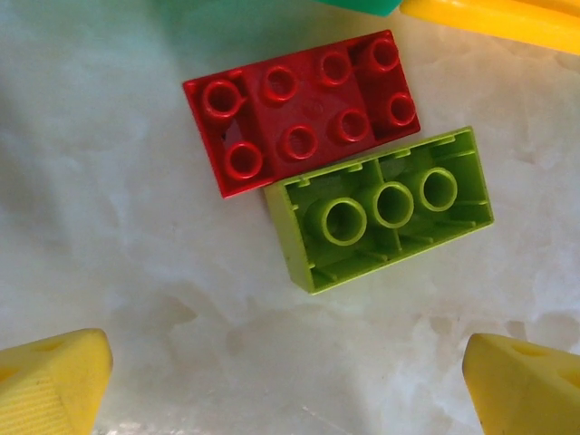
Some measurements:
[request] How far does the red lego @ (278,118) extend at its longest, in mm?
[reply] around 61 mm
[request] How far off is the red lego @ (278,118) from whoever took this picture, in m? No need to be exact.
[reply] around 0.10 m
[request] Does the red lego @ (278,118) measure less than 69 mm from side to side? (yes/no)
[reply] yes
